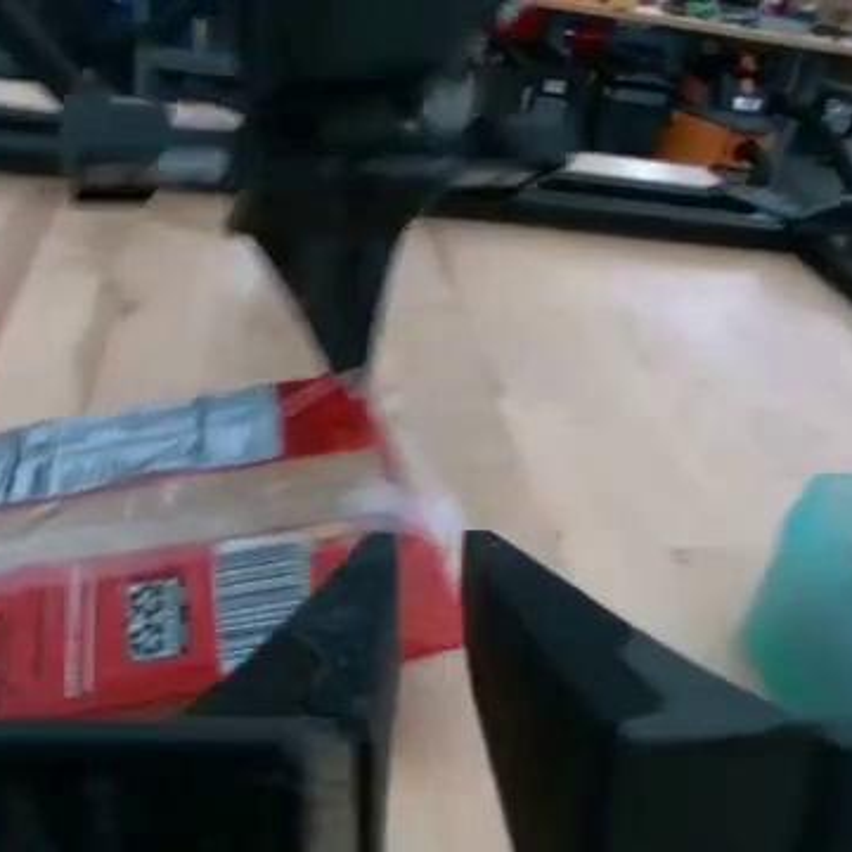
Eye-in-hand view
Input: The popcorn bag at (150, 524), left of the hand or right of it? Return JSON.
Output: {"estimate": "left"}
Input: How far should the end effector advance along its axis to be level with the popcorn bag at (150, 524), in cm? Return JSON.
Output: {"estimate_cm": 10.9}
